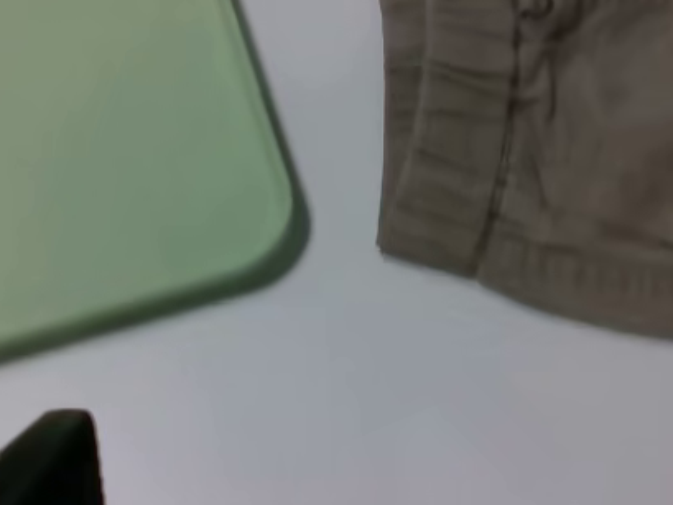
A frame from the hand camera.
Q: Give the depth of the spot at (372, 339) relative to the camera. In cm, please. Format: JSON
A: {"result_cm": 39.1}
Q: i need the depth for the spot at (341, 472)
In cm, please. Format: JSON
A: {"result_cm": 36.5}
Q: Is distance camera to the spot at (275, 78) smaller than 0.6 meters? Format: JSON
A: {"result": true}
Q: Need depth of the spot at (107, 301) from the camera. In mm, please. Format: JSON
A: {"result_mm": 395}
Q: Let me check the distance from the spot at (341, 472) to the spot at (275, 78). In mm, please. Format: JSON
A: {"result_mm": 188}
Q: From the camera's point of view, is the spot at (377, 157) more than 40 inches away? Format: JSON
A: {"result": false}
